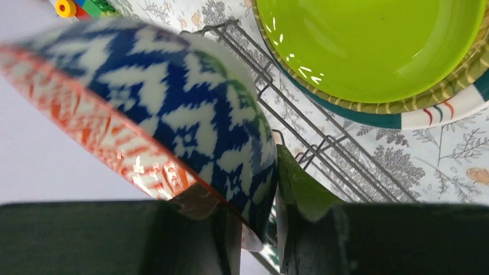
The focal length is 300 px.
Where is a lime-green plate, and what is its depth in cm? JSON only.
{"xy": [372, 7], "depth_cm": 20.1}
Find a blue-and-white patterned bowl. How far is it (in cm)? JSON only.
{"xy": [144, 90], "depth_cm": 7.4}
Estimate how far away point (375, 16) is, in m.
0.204
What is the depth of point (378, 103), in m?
0.235
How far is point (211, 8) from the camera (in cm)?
33.9
